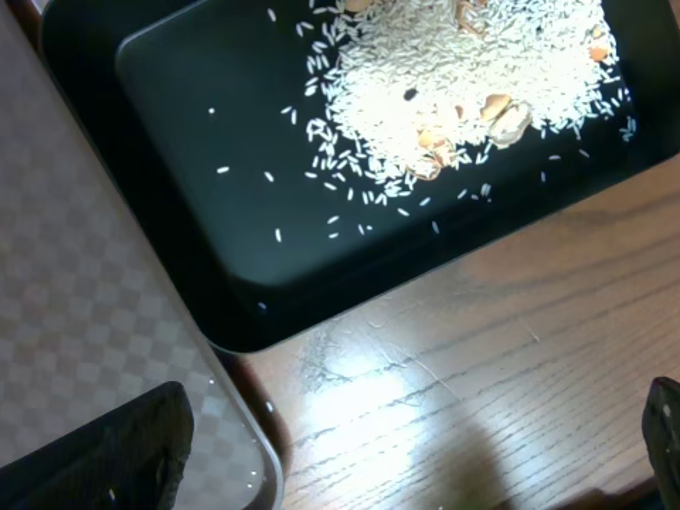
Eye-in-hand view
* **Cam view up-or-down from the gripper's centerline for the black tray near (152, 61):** Up
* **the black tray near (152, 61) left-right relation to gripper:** Left
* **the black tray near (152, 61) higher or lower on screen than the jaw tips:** Higher
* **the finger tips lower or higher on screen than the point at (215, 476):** Higher
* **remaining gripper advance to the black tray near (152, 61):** 7.6 inches
